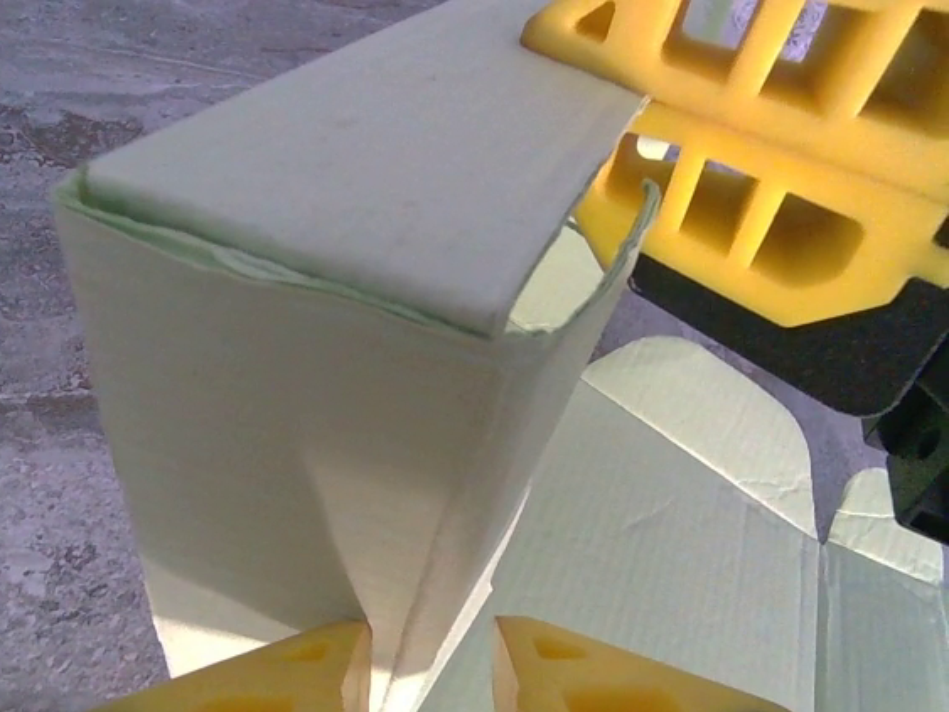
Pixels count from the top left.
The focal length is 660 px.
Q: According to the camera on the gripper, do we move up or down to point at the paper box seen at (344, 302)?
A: Up.
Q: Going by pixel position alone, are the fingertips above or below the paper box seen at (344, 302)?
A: Below.
